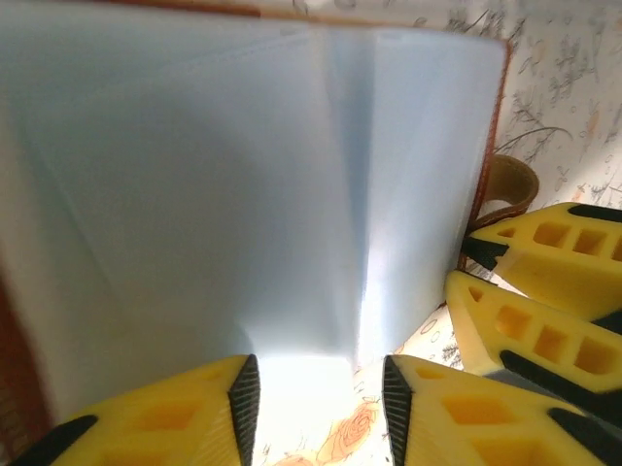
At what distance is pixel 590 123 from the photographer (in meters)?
0.215

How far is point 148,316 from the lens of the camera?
83mm

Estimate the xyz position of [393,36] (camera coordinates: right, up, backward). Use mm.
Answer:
(21, 53, -100)

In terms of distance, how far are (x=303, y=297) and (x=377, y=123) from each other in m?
0.054

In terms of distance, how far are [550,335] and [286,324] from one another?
0.085 metres

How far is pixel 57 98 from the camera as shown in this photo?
0.201 ft

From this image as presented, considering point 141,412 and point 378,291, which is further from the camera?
point 378,291

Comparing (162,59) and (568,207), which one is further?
(568,207)

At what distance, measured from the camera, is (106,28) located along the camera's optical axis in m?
0.062

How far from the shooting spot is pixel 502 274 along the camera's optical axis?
15.9cm

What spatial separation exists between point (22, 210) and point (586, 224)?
16.3cm

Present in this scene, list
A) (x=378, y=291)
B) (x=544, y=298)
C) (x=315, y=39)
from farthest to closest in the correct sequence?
(x=544, y=298)
(x=378, y=291)
(x=315, y=39)

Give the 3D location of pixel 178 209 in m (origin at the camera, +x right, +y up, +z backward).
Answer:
(-0.028, 0.005, -0.079)

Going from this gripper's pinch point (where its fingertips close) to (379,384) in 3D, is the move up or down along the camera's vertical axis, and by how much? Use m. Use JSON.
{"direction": "down", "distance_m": 0.029}

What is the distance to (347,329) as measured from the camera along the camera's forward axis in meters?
0.128

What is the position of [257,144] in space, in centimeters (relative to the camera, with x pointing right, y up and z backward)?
(-1.3, 2.0, -8.5)

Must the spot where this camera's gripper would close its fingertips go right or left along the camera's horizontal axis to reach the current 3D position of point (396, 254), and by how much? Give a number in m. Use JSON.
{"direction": "right", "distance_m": 0.026}

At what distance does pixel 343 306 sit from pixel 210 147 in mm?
68

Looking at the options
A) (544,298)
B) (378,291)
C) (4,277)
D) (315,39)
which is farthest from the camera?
(544,298)

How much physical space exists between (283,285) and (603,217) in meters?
0.117

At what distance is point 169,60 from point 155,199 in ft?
0.086

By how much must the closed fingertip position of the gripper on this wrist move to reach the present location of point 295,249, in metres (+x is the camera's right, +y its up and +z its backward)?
(-0.007, 0.030, -0.009)

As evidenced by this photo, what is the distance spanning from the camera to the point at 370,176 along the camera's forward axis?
0.111 metres

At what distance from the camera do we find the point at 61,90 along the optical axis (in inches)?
2.41

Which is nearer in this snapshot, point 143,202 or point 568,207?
point 143,202

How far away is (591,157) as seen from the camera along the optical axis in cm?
23.5

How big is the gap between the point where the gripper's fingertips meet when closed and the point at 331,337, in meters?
0.031
